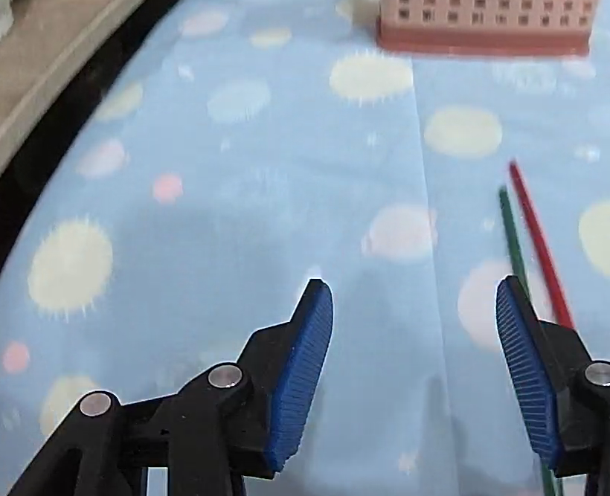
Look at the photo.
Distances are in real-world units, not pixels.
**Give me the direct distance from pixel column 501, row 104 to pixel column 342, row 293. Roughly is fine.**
18cm.

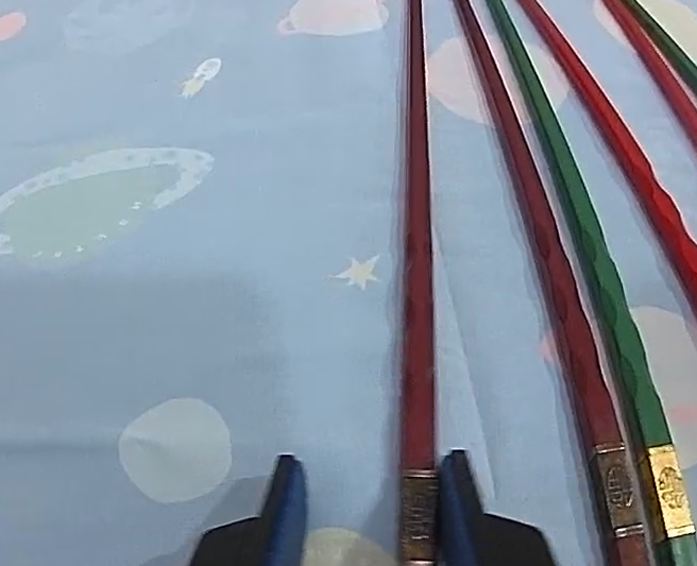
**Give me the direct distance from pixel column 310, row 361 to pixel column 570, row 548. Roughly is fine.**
7cm.

